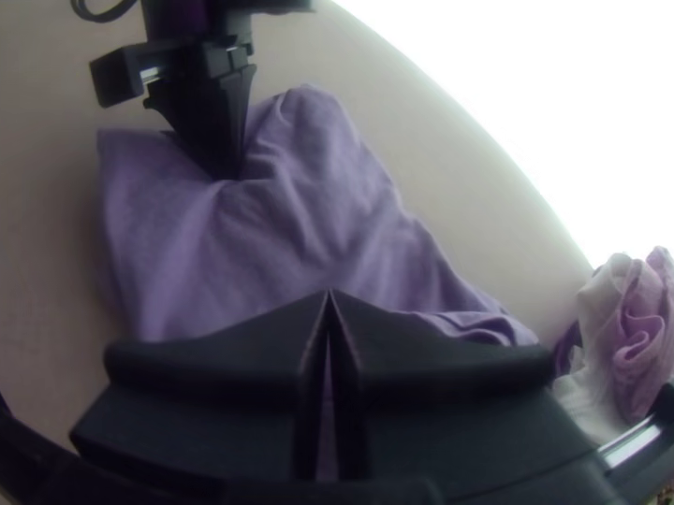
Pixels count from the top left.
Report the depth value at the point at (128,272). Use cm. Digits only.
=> 13.1
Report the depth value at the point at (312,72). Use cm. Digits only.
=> 30.2
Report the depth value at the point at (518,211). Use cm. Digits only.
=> 32.3
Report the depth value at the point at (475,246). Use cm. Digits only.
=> 26.8
